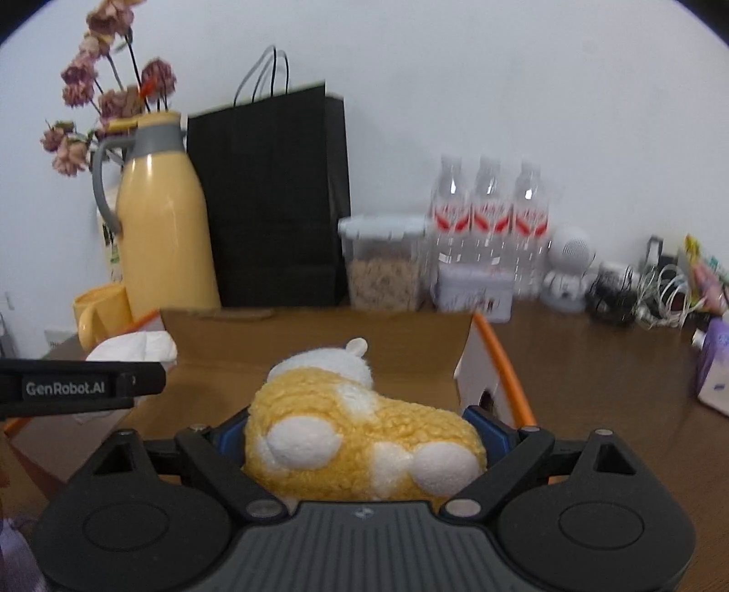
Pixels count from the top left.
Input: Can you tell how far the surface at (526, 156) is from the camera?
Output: It's 44.9 cm away.
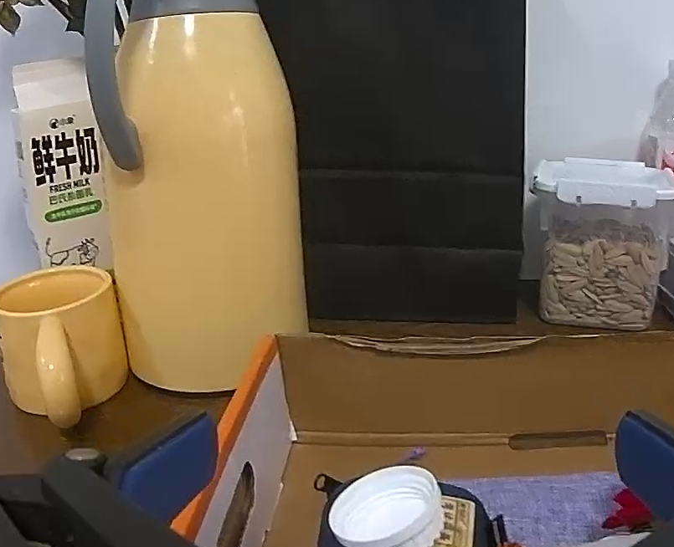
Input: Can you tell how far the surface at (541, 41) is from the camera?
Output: It's 53.8 cm away.
